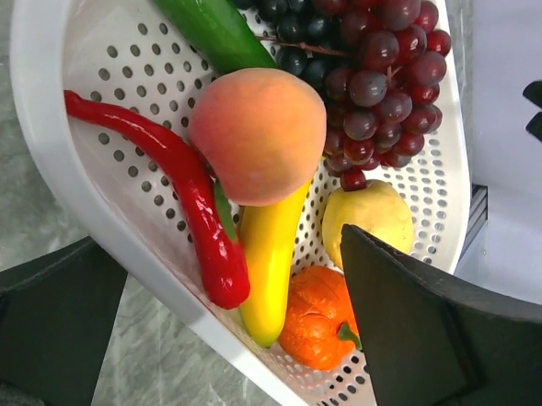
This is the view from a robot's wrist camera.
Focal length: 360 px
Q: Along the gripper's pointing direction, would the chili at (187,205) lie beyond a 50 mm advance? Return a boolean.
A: false
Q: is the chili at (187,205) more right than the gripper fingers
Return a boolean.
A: false
